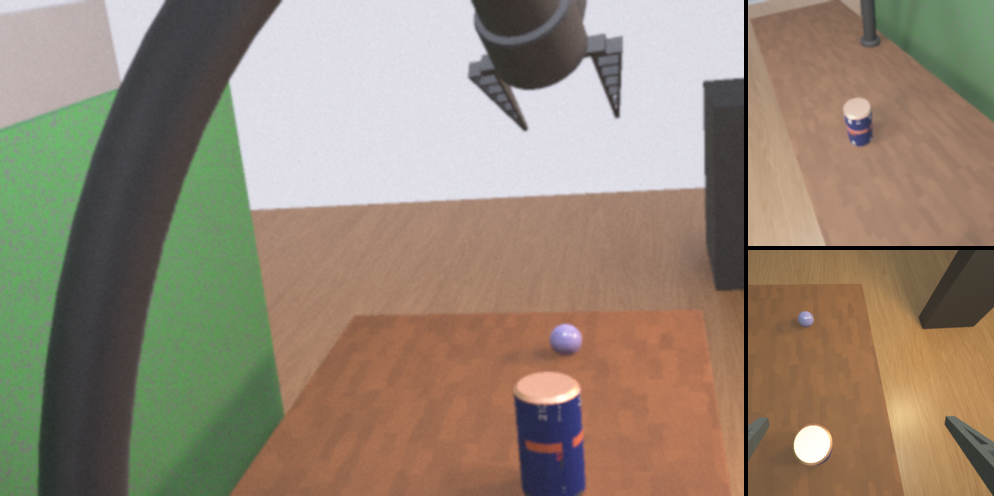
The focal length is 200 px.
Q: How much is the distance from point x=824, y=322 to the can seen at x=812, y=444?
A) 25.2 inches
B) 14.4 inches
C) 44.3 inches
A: B
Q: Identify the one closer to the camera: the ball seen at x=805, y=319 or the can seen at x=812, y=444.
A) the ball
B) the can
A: B
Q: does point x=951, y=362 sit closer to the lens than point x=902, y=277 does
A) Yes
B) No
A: A
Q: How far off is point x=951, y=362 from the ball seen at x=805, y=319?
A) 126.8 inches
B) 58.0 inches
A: B
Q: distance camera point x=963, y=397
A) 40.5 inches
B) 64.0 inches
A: B
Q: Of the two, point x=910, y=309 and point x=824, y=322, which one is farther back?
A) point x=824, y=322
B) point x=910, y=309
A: B
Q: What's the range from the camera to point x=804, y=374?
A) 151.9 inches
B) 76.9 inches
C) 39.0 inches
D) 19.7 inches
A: D
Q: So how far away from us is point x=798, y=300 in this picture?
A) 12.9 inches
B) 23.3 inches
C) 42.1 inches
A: B
